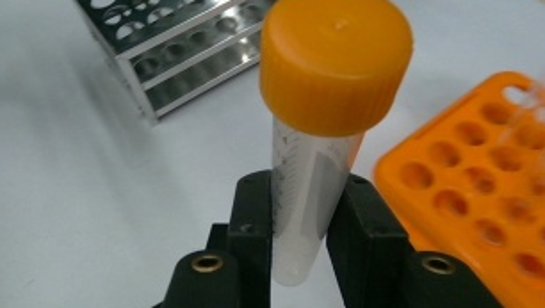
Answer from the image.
1. am i right that the orange rack @ (542,218) is further from camera than the orange cap @ (336,58)
A. Yes B. No
A
2. does the camera sit more than 70 cm from the point at (93,83)
A. No B. Yes
A
3. What depth would a depth sensor at the camera report for the point at (380,45)?
A. 7.2 cm B. 4.6 cm C. 2.9 cm
B
4. At what distance from the camera does the point at (115,136) appear?
A. 16.6 cm B. 30.4 cm C. 102.9 cm D. 55.9 cm
B
5. Taking the point at (519,136) as the closer one, how much farther is the point at (232,143)?
A. 3.7 cm B. 7.8 cm
B
6. does the point at (13,195) exceed 60 cm in distance from the camera
A. No B. Yes
A
7. distance camera the point at (190,67)
A. 86.5 cm B. 28.9 cm C. 41.6 cm D. 60.0 cm
B
